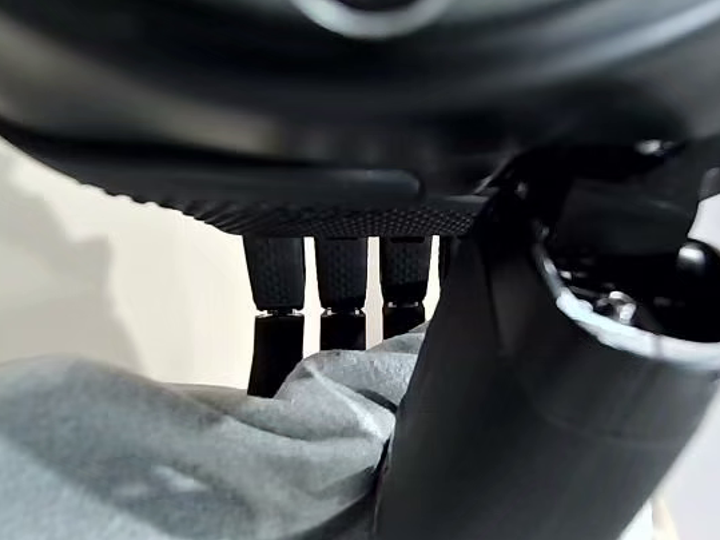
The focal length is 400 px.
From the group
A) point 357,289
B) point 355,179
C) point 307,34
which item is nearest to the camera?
point 307,34

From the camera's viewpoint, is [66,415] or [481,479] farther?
[66,415]

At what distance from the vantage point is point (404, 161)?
2.46 inches

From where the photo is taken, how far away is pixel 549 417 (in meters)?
0.059

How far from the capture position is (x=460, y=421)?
0.071 meters

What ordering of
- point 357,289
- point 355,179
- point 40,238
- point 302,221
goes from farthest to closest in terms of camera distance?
point 40,238, point 357,289, point 302,221, point 355,179

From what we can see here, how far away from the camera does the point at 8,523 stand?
0.085 m

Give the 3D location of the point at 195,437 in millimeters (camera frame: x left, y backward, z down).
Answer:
(39, -98, 40)

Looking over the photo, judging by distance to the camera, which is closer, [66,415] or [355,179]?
[355,179]

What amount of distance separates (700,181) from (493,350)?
1.62 inches

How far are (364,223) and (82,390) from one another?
0.077 metres

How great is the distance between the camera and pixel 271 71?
4.7 cm

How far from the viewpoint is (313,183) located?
0.220 feet

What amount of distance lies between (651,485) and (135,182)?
96 millimetres

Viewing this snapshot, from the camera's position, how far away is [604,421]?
0.056 meters

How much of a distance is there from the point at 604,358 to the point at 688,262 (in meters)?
0.025

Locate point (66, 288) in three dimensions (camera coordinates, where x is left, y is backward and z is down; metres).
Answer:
(0.175, -0.253, 0.011)

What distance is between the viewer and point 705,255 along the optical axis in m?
0.061

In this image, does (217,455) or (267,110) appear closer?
(267,110)

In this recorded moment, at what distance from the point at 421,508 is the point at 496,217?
6.1cm

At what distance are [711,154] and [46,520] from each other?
0.142 m

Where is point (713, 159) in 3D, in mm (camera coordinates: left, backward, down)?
(-56, -61, -17)

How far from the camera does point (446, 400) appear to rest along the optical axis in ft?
0.242
